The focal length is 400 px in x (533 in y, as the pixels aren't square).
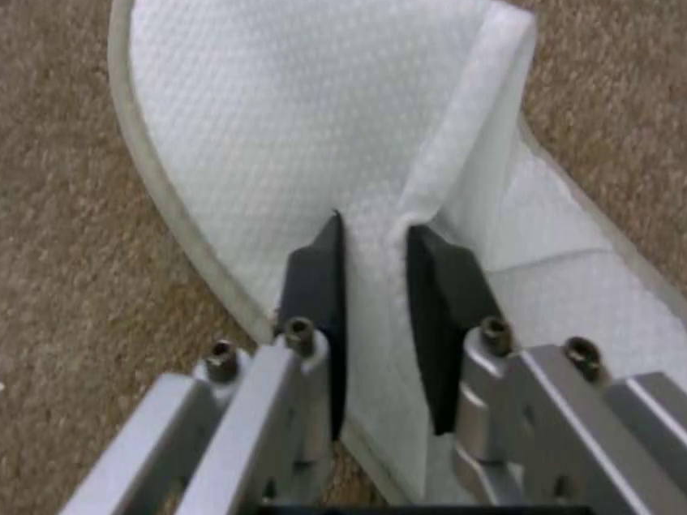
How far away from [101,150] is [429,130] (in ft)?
0.38

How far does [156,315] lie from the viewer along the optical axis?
0.13 meters

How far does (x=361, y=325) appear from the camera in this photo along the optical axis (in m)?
0.12

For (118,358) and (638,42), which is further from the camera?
(638,42)

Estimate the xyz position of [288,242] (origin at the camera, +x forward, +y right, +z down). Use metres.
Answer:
(0.130, -0.018, -0.004)

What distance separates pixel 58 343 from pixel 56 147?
2.13 inches

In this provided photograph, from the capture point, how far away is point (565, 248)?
0.13m

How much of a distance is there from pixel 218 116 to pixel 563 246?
0.12m

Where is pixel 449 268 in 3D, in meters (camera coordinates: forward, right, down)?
(0.101, 0.027, 0.002)

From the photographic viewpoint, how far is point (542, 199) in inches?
5.41

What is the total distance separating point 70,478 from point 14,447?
20 millimetres

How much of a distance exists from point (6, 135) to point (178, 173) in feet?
0.22

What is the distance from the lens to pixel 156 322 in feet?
0.41

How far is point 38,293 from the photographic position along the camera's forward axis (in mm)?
128

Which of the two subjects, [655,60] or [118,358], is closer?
[118,358]

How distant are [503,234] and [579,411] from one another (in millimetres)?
75

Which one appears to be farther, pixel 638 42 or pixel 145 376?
pixel 638 42

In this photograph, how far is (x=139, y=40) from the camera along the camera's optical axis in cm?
13.6

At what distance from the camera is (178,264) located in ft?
0.43

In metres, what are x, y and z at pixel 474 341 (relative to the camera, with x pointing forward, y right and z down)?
(0.085, 0.028, 0.014)

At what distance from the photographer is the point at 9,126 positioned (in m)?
0.14
